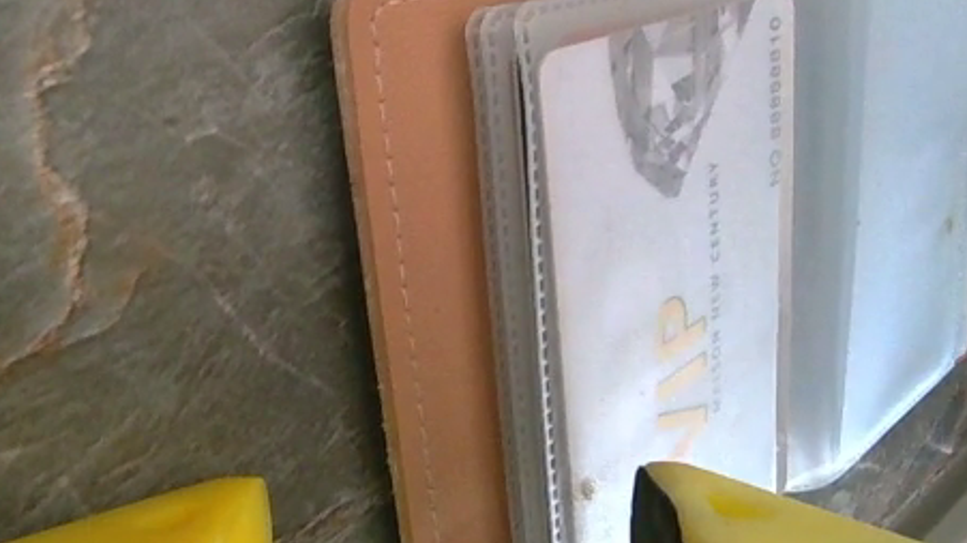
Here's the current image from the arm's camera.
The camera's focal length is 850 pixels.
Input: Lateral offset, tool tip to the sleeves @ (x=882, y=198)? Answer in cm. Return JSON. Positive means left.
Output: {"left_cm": -7.4}
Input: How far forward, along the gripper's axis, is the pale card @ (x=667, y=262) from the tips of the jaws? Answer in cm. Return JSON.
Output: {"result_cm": 2.6}
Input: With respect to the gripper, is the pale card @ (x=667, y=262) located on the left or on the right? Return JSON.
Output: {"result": "right"}
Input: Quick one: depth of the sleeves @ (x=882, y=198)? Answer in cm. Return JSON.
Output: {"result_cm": 14.5}
